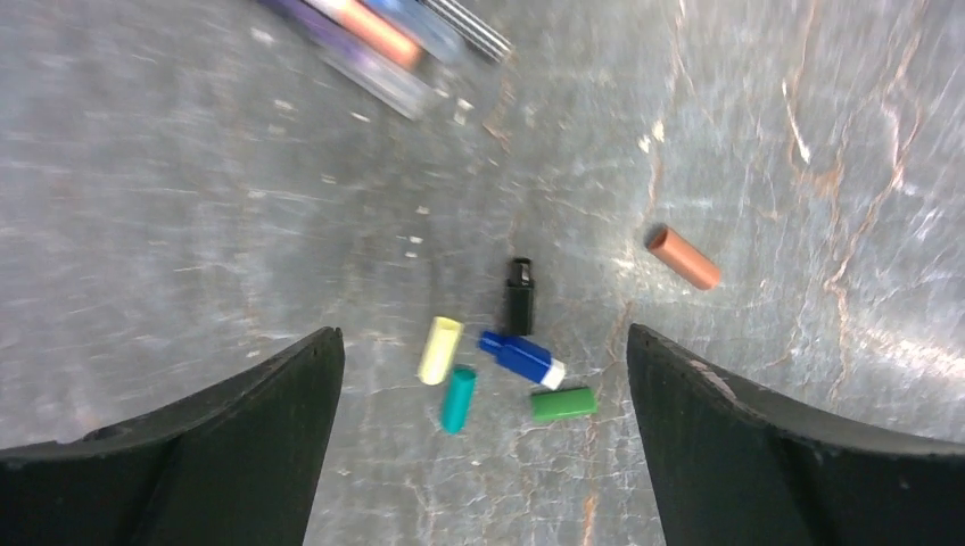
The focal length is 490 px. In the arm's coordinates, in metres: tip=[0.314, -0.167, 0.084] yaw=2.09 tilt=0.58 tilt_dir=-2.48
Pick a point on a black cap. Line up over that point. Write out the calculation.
Black cap: at (520, 284)
Where the gripper would land: (500, 266)
Gap right in the picture ≈ 0.010 m
Gap up in the picture ≈ -0.007 m
Picture right, in the arm's axes = (cos(yaw), sin(yaw)) = (cos(2.09), sin(2.09)) = (-0.496, 0.868)
Picture up, in the arm's axes = (-sin(yaw), cos(yaw)) = (-0.868, -0.496)
Move = gap right · picture right + gap up · picture up = 0.010 · (-0.496, 0.868) + (-0.007) · (-0.868, -0.496) = (0.001, 0.012) m
Goal = tip + move = (0.314, -0.167) + (0.001, 0.012) = (0.315, -0.155) m
Distance to move = √(0.001² + 0.012²) = 0.012 m
Lined up before the move (within 0.02 m)? 0.012 < 0.02, so yes
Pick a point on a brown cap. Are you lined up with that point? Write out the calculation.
Brown cap: at (668, 247)
Where the gripper would land: (500, 266)
Gap right in the picture ≈ 0.070 m
Gap up in the picture ≈ 0.012 m
Picture right, in the arm's axes = (cos(yaw), sin(yaw)) = (cos(2.09), sin(2.09)) = (-0.496, 0.868)
Picture up, in the arm's axes = (-sin(yaw), cos(yaw)) = (-0.868, -0.496)
Move = gap right · picture right + gap up · picture up = 0.070 · (-0.496, 0.868) + 0.012 · (-0.868, -0.496) = (-0.045, 0.055) m
Goal = tip + move = (0.314, -0.167) + (-0.045, 0.055) = (0.269, -0.112) m
Distance to move = √((-0.045)² + 0.055²) = 0.071 m
Lined up (within 0.02 m)? 0.071 ≥ 0.02, so no
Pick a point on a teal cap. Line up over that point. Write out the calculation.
Teal cap: at (463, 375)
Where the gripper would land: (500, 266)
Gap right in the picture ≈ -0.017 m
Gap up in the picture ≈ -0.054 m
Picture right, in the arm's axes = (cos(yaw), sin(yaw)) = (cos(2.09), sin(2.09)) = (-0.496, 0.868)
Picture up, in the arm's axes = (-sin(yaw), cos(yaw)) = (-0.868, -0.496)
Move = gap right · picture right + gap up · picture up = -0.017 · (-0.496, 0.868) + (-0.054) · (-0.868, -0.496) = (0.055, 0.012) m
Goal = tip + move = (0.314, -0.167) + (0.055, 0.012) = (0.369, -0.155) m
Distance to move = √(0.055² + 0.012²) = 0.056 m
Lined up before the move (within 0.02 m)? 0.056 ≥ 0.02, so no
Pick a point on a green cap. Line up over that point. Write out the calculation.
Green cap: at (561, 404)
Where the gripper would land: (500, 266)
Gap right in the picture ≈ 0.030 m
Gap up in the picture ≈ -0.065 m
Picture right, in the arm's axes = (cos(yaw), sin(yaw)) = (cos(2.09), sin(2.09)) = (-0.496, 0.868)
Picture up, in the arm's axes = (-sin(yaw), cos(yaw)) = (-0.868, -0.496)
Move = gap right · picture right + gap up · picture up = 0.030 · (-0.496, 0.868) + (-0.065) · (-0.868, -0.496) = (0.042, 0.058) m
Goal = tip + move = (0.314, -0.167) + (0.042, 0.058) = (0.356, -0.109) m
Distance to move = √(0.042² + 0.058²) = 0.072 m
Lined up before the move (within 0.02 m)? 0.072 ≥ 0.02, so no
